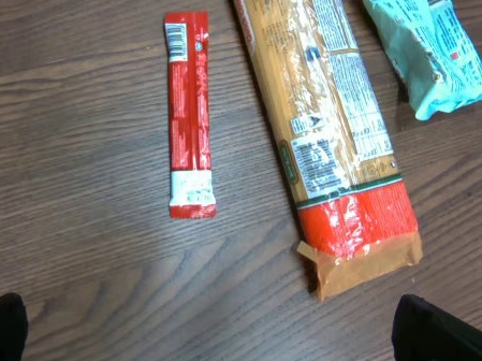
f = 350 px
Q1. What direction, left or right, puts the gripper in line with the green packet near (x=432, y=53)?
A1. right

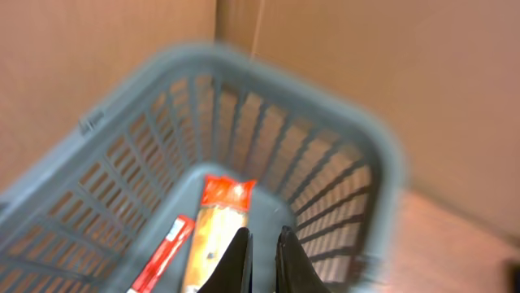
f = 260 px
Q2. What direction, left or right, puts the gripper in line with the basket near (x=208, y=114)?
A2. left

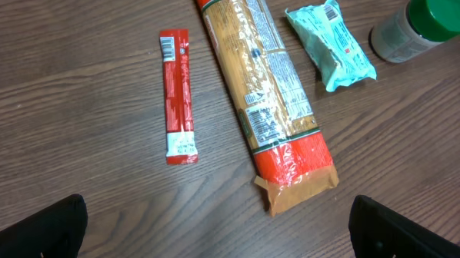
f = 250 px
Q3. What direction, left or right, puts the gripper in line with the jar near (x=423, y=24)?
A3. right

